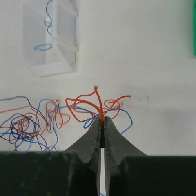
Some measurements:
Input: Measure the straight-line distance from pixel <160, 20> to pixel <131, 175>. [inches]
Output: 14.5 inches.
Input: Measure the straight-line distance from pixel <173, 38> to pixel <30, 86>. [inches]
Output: 15.3 inches.
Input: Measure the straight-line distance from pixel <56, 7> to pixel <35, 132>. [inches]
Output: 12.4 inches.
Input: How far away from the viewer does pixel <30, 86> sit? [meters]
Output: 0.508 meters.
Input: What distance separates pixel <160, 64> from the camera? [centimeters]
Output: 33.2 centimeters.
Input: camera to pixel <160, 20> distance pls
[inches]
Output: 13.3 inches.
